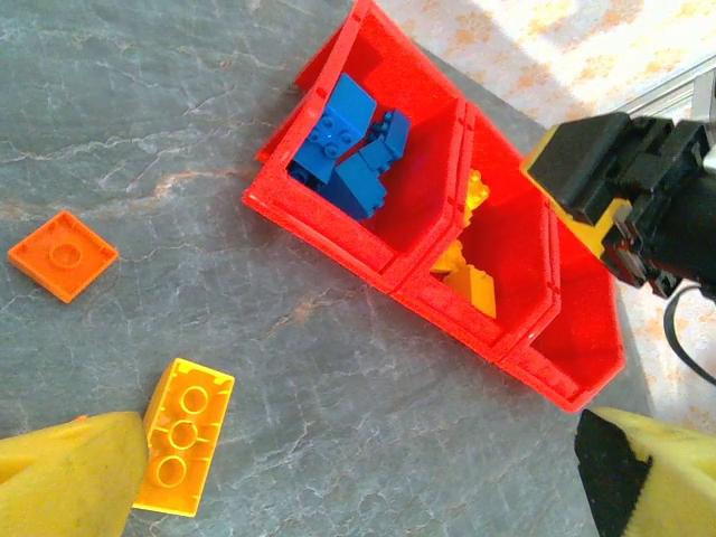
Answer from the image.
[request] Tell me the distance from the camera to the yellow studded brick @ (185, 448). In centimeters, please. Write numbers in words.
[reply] Twenty centimetres
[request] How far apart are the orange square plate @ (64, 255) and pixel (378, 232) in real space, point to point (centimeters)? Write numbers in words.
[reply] Twenty-one centimetres
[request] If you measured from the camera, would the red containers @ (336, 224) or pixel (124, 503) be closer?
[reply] Pixel (124, 503)
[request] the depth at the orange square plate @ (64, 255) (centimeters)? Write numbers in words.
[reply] Twenty centimetres
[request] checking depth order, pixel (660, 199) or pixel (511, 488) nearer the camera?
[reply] Pixel (660, 199)
